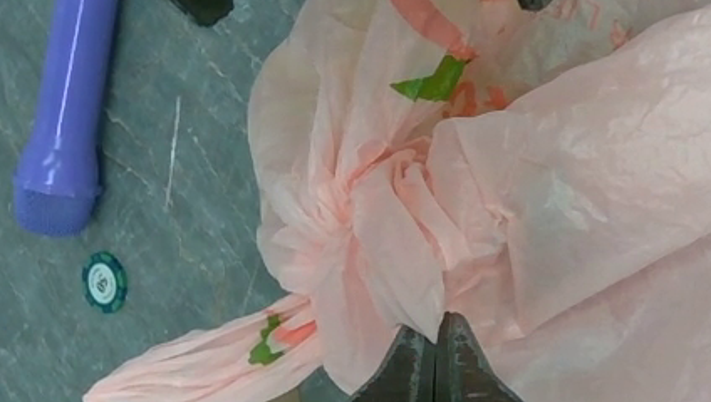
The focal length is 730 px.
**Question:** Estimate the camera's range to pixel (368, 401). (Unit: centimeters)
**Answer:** 9.6 cm

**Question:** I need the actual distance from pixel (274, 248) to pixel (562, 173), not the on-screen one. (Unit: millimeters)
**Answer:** 90 mm

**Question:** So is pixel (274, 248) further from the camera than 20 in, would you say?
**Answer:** no

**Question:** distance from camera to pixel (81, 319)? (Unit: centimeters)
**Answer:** 50.9 cm

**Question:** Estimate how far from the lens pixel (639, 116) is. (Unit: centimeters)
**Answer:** 13.1 cm

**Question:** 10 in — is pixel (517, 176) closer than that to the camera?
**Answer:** yes

